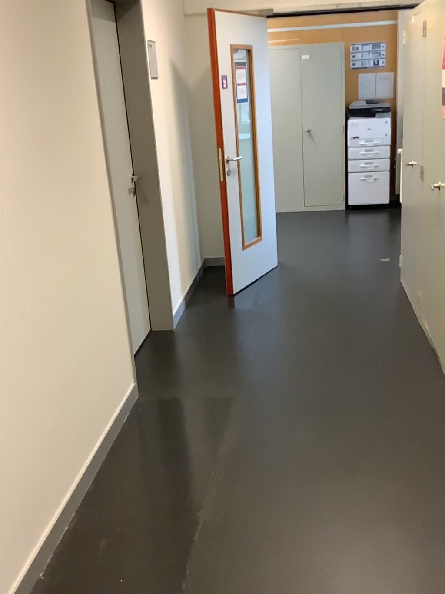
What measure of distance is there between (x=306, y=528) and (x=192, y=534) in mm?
411

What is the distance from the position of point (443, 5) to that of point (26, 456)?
2.78 m

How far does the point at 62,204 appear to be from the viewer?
272 centimetres

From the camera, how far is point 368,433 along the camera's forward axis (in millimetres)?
3076

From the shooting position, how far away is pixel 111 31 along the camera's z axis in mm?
4002

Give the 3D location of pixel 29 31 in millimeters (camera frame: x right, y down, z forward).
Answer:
(-657, -904, 2433)

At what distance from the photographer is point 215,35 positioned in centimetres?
491

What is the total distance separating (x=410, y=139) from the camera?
441 centimetres

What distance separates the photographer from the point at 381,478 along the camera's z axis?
2.71 metres

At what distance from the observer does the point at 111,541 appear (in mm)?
2468

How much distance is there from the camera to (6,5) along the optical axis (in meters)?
2.25

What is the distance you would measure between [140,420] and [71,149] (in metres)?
1.30

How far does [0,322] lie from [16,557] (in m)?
0.76

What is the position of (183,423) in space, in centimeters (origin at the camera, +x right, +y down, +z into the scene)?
(-19, 60, 329)

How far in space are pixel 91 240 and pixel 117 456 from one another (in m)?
0.95

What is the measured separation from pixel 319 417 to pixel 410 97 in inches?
87.5

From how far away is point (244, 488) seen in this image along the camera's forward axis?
8.95 feet

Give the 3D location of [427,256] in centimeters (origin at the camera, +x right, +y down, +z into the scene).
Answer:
(122, -24, 409)
